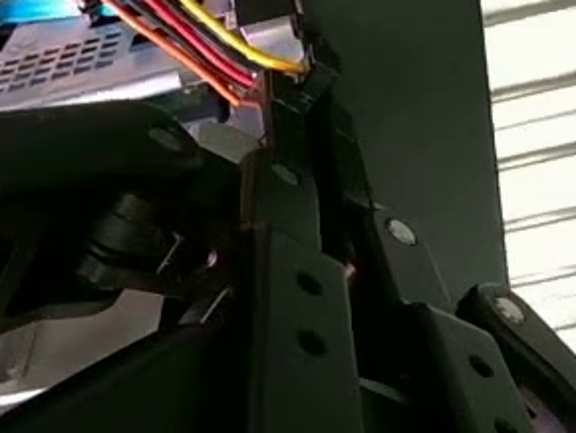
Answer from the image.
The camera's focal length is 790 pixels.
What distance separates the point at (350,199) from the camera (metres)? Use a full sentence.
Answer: By my estimate, the point at (350,199) is 0.132 m from the camera.
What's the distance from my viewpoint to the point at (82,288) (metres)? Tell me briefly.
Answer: The scene depth at the point at (82,288) is 0.108 m.
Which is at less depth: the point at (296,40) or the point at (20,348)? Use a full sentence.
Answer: Between the point at (296,40) and the point at (20,348), the one that comes first in depth is the point at (296,40).
